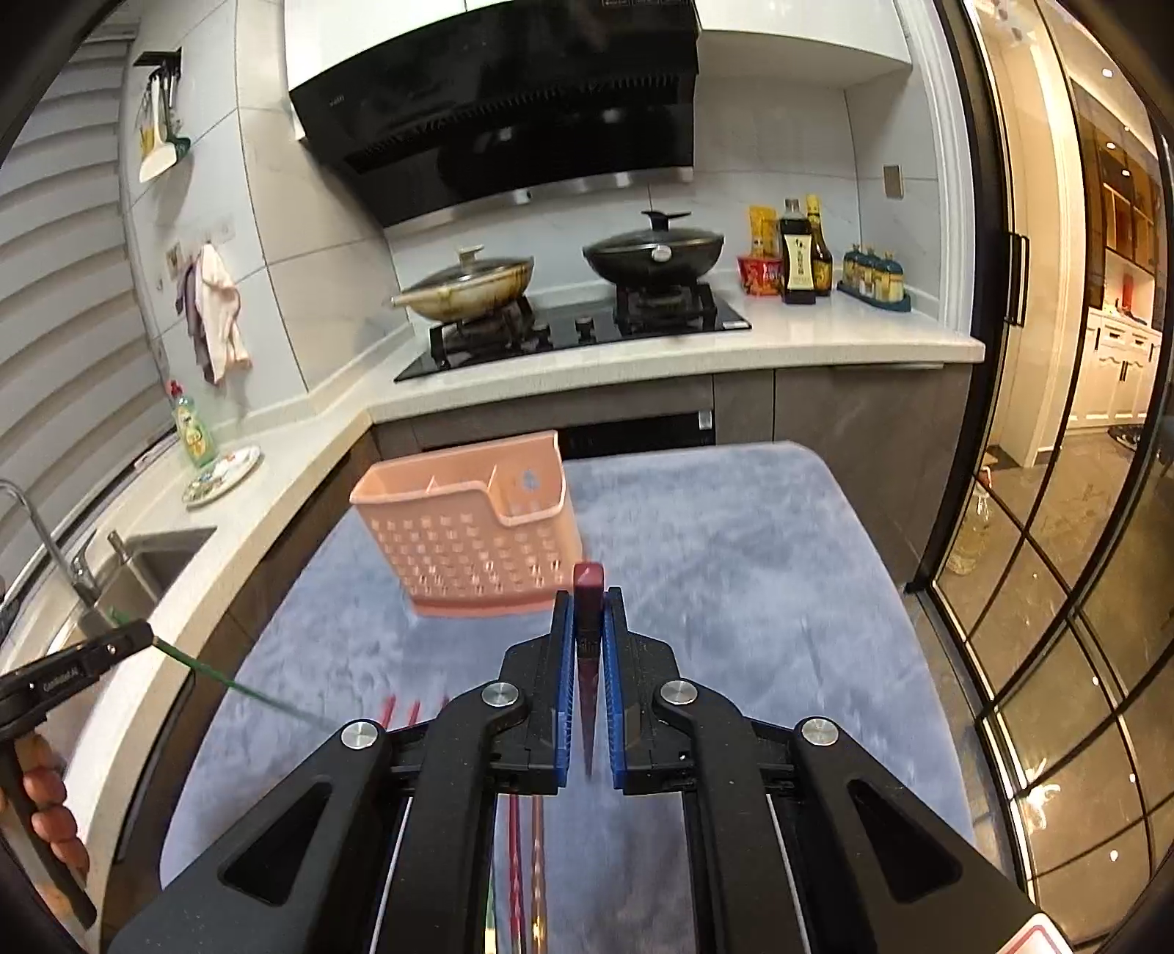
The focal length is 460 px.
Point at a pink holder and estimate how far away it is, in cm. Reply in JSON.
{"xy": [470, 544], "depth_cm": 37.0}
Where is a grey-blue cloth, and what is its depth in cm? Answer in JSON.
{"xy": [734, 529], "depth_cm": 44.8}
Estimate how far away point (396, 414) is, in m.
0.83
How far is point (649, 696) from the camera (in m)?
0.07
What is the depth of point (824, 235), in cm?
107.2
